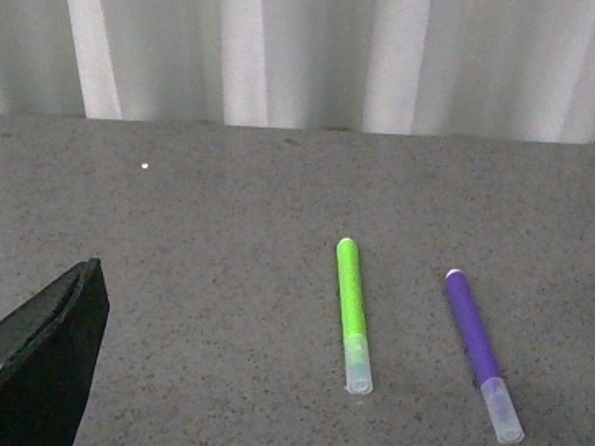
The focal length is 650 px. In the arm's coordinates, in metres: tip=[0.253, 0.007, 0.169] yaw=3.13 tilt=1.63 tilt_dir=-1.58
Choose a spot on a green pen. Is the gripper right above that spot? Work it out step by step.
Green pen: pixel (352, 314)
Going straight down, the gripper lands: below the image
Offset right in the image ≈ 0.032 m
Offset up in the image ≈ 0.267 m
Image right, in the arm's axes = (cos(yaw), sin(yaw)) = (cos(3.13), sin(3.13)) = (-1.000, 0.012)
Image up, in the arm's axes = (-sin(yaw), cos(yaw)) = (-0.012, -1.000)
Move = offset right × image right + offset up × image up = 0.032 × (-1.000, 0.012) + 0.267 × (-0.012, -1.000) = (-0.035, -0.267) m
Goal = tip + move = (0.253, 0.007) + (-0.035, -0.267) = (0.218, -0.260) m
Distance to move = √((-0.035)² + (-0.267)²) = 0.269 m
Lined up (within 0.02 m)? 0.269 ≥ 0.02, so no
